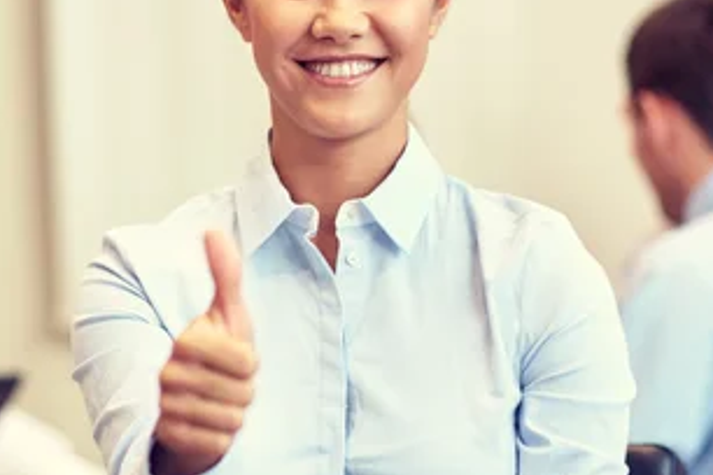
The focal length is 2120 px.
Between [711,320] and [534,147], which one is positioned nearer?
[711,320]

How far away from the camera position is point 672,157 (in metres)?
3.04

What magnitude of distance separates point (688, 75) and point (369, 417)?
177 centimetres

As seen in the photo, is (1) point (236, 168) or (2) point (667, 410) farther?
(1) point (236, 168)

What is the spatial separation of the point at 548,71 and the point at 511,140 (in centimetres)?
15

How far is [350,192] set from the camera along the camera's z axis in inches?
53.3

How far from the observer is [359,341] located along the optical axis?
1.35 metres

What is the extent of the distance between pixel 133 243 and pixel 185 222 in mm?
49

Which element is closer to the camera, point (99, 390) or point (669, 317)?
point (99, 390)

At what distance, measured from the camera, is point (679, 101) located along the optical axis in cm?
303

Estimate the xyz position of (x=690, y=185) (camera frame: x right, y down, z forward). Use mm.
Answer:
(471, -75, 3028)

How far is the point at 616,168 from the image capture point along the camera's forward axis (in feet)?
13.1

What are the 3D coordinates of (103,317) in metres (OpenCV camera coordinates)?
(-0.16, 0.05, 1.34)

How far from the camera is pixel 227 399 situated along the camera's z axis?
1143 mm

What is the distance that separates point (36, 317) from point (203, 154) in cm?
88

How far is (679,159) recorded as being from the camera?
3.03 metres

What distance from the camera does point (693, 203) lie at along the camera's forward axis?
299 cm

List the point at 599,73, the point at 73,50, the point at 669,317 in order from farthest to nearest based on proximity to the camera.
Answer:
the point at 73,50 → the point at 599,73 → the point at 669,317

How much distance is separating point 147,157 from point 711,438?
2.17 m

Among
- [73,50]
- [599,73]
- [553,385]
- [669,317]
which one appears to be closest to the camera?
[553,385]

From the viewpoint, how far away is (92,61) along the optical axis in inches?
195

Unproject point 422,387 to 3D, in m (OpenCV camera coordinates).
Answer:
(0.04, 0.09, 1.33)

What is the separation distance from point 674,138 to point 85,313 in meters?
1.81
